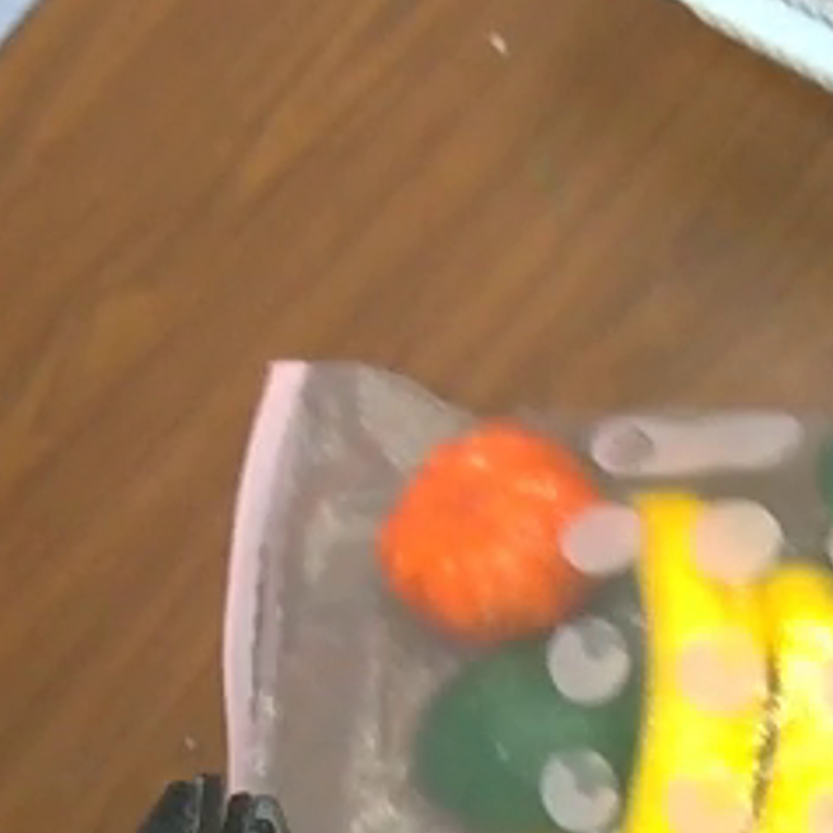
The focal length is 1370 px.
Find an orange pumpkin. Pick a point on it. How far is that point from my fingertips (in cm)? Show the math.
Where the fingertips would meet: at (223, 821), depth ≈ 14.8 cm
Orange pumpkin: at (474, 530), depth ≈ 45.4 cm
Forward = object depth - fingertip depth = 45.4 - 14.8 = 30.6 cm
Right of the fingertips ≈ 6.6 cm
Down from the fingertips ≈ -4.6 cm
Straight-line distance = √(forward² + right² + down²) = √(30.6² + 6.6² + (-4.6)²) = 31.6 cm
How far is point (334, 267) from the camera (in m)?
0.563
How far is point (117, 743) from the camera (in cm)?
56.7
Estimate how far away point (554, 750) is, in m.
0.428
